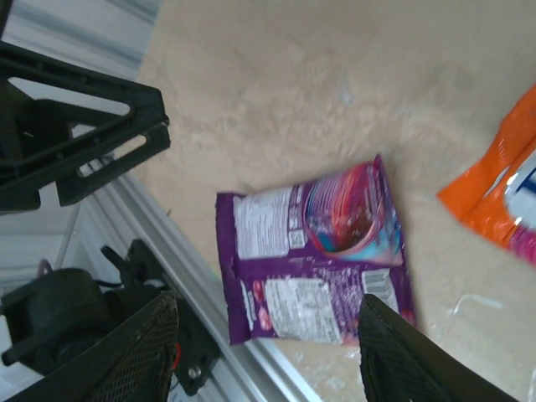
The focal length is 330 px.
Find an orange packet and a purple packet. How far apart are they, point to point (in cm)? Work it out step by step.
Orange packet: pixel (482, 197), depth ≈ 19.1 cm
Purple packet: pixel (306, 247), depth ≈ 23.9 cm
Offset in the image plane ≈ 10.4 cm
Depth offset = 23.9 - 19.1 = 4.8 cm
Total distance = √(offset in the image plane² + depth offset²) = √(10.4² + 4.8²) = 11.5 cm
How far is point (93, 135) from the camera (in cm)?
13.5
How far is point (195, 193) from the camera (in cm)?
37.6
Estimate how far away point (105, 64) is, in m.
0.508
